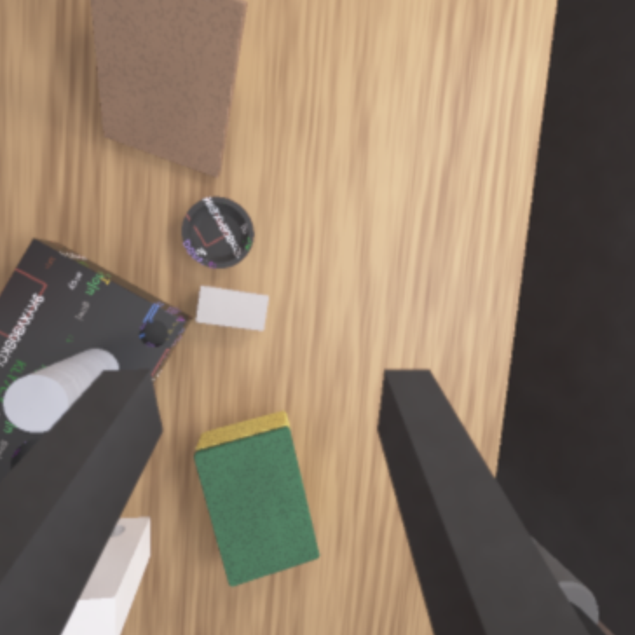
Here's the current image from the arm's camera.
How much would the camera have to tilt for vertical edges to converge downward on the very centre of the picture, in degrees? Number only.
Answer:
12
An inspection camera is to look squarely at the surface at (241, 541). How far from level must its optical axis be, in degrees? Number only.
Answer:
90
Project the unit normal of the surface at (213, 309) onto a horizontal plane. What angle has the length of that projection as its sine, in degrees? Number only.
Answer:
0
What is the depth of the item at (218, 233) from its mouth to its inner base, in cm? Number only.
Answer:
1.1
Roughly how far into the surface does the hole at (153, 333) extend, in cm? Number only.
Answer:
1.1
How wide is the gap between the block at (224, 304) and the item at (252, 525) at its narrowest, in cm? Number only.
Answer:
7.4
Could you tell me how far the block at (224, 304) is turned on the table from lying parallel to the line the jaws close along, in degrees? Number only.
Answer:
9
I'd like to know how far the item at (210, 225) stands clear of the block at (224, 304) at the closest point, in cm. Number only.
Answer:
1.5
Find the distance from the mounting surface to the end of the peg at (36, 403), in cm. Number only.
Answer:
6.9
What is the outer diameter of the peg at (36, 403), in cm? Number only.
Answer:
3.1
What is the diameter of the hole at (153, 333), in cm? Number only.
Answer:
2.0
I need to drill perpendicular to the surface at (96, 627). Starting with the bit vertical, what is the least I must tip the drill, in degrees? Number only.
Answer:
0
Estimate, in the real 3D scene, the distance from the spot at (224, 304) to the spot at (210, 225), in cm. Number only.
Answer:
6.4
